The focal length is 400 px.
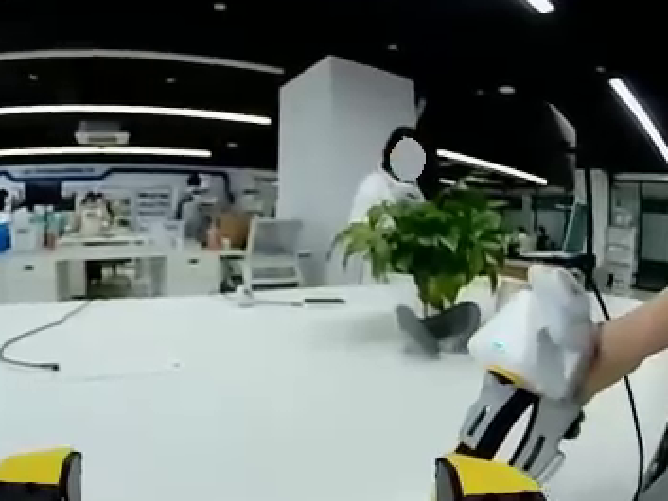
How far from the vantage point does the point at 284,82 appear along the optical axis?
4.13 m

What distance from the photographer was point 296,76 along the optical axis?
3.85m

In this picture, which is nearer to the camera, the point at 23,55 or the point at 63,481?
the point at 63,481

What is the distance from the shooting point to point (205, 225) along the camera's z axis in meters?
3.26

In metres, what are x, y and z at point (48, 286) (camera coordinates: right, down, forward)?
(-1.807, 0.223, 2.078)

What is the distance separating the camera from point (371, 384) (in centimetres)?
57.6

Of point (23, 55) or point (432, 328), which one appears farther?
point (23, 55)

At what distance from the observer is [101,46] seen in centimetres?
284.6

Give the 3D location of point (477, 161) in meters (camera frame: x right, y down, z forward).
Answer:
(1.926, -1.161, 4.981)

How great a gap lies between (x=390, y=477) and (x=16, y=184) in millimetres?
6125

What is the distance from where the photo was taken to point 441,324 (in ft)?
2.52

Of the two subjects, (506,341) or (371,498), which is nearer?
(506,341)

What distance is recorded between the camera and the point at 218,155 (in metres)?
5.25

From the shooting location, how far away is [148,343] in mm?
690

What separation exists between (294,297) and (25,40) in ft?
11.29

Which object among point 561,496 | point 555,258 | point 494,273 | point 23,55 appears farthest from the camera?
point 23,55

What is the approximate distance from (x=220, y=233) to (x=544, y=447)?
9.647 ft

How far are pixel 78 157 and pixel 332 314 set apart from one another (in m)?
5.16

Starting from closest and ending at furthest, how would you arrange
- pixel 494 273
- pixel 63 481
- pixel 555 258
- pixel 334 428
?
pixel 63 481 < pixel 334 428 < pixel 494 273 < pixel 555 258

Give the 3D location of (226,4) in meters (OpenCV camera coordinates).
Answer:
(-0.736, -1.875, 2.540)

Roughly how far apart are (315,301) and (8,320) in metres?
0.84

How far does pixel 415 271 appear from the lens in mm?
798

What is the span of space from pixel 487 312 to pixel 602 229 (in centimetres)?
620.2
